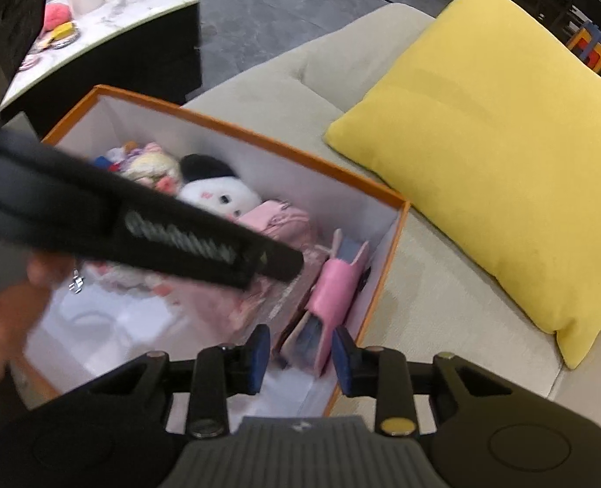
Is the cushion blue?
No, the cushion is yellow.
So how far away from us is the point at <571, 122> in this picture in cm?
Around 22.8 cm.
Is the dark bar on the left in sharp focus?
No, the dark bar across the left side is blurry.
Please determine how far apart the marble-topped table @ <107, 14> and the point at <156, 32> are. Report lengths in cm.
Around 13.1 cm.
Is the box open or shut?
Open at the top
